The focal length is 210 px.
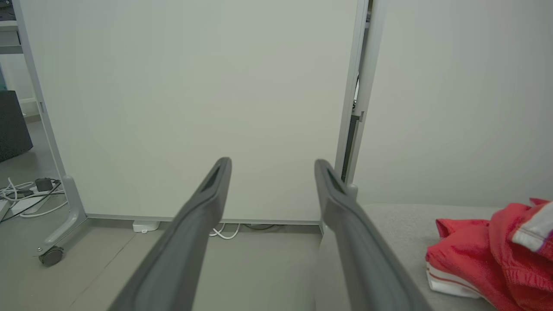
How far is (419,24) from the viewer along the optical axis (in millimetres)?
558

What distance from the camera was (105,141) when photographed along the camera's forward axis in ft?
2.261

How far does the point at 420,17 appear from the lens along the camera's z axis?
552 mm

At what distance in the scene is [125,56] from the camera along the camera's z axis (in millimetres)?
594

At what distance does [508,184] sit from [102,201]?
4.985 feet

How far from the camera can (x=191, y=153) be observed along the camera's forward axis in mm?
706

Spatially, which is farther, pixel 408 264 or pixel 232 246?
pixel 232 246

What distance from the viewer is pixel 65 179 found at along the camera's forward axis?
73.4 centimetres

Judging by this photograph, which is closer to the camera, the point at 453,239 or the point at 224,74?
the point at 453,239

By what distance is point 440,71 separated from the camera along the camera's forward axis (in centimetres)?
60.0

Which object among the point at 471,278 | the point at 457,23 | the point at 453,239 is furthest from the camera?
the point at 457,23

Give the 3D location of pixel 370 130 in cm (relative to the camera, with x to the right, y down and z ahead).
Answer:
(31.0, -7.7, 67.7)

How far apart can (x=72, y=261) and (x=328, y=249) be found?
851mm

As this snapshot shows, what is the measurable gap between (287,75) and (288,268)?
0.619 metres

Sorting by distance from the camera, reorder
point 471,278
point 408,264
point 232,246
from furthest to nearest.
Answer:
point 232,246
point 408,264
point 471,278

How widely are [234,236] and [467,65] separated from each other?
960 millimetres

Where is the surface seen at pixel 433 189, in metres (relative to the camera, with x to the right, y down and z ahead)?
(0.577, 0.129, 0.752)

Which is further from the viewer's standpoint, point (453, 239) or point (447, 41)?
point (447, 41)

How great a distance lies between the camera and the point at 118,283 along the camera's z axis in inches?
24.27

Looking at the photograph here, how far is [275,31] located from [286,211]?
59.4 centimetres

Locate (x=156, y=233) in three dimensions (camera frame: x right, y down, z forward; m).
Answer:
(-0.465, 0.311, 0.820)

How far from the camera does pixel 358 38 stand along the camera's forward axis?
0.580 m

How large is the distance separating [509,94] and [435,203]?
1.386ft
